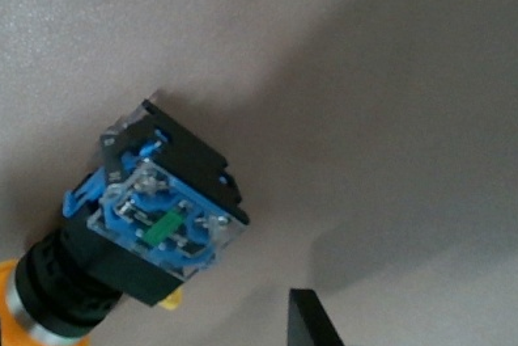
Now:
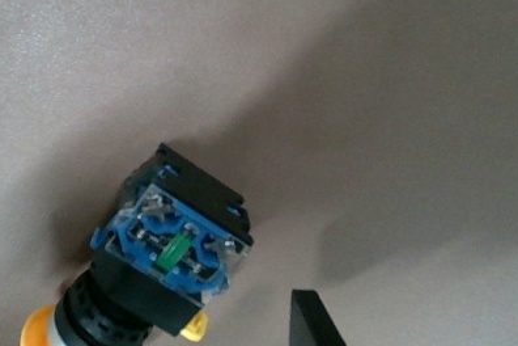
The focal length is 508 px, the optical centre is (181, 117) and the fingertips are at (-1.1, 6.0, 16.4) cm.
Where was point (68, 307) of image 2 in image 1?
[33, 272]
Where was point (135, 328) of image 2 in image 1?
[103, 296]
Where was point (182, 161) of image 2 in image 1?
[170, 124]
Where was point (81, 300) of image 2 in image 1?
[49, 268]
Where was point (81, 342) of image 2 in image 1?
[42, 308]
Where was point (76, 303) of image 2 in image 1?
[42, 270]
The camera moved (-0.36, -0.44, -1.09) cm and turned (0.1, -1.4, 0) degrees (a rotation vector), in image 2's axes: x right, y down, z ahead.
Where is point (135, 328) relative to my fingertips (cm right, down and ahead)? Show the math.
Match in image 1: (103, 296)
Lens distortion: too large to triangulate
Depth by eye: about 14.5 cm
Right of the camera = (x - centre x) * depth / focal length = (135 - 181) * 14.5 / 508 = -1.3 cm
Down from the camera = (y - centre y) * depth / focal length = (328 - 117) * 14.5 / 508 = 6.0 cm
From the fingertips = (right, down, depth) - fingertips = (-1.3, 6.0, 14.5) - (-1.1, 6.0, 16.4) = (-0.2, 0.0, -1.9) cm
Between the fingers? yes
